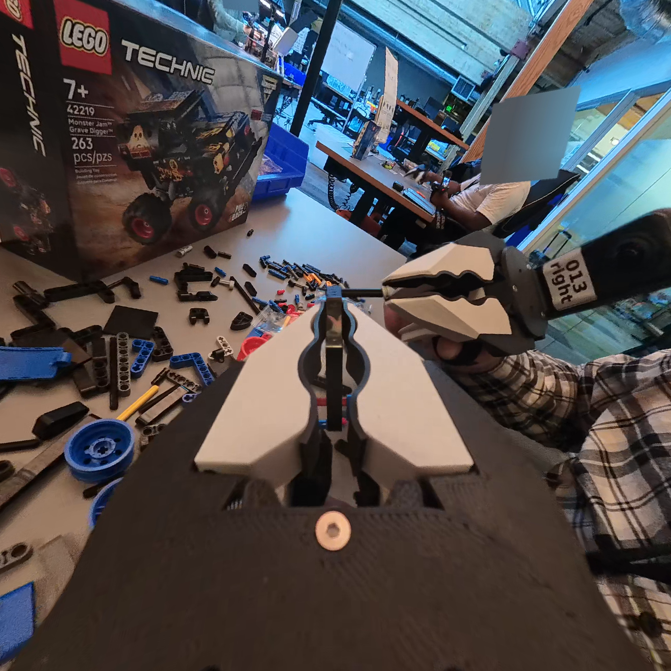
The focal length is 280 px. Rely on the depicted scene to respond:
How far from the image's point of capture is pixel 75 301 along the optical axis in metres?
0.23

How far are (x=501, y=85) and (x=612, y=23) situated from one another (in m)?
1.43

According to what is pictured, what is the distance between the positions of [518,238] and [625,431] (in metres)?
3.64

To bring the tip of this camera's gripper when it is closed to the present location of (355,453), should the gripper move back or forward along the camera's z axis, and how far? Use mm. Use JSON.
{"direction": "back", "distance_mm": 78}

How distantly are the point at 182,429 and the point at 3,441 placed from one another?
0.566 ft

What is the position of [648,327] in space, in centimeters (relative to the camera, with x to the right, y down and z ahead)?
(333.0, -8.7, 299.2)

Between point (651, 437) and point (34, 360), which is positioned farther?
point (651, 437)

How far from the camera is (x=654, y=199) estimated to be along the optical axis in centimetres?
234.4

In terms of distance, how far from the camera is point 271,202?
1.797ft

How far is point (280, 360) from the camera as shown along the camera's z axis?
94mm

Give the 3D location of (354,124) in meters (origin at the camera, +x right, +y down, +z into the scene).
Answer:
(0.337, -3.739, 4.983)

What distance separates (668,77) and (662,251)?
500.9 cm

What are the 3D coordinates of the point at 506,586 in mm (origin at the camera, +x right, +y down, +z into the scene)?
(26, 38, 43)

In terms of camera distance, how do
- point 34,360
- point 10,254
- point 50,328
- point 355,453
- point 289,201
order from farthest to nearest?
point 289,201 > point 10,254 > point 50,328 > point 34,360 > point 355,453

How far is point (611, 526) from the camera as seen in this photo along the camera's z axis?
0.22 m

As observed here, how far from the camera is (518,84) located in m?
2.90

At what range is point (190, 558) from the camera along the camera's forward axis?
0.05 m

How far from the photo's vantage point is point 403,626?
0.129 ft

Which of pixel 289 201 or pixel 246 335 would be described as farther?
pixel 289 201

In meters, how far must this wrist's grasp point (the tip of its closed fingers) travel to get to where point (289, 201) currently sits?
0.53

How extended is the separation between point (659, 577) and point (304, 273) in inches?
16.94

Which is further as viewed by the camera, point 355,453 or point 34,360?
point 34,360

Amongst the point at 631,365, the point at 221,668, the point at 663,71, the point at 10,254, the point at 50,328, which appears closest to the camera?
the point at 221,668

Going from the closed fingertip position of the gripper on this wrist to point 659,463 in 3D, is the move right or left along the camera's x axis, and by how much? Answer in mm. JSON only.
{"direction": "right", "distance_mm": 265}

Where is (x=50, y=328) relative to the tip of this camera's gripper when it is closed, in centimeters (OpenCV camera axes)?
(-20.4, 1.0, 4.9)

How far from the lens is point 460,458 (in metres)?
0.07

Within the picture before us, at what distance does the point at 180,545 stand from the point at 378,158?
2525mm
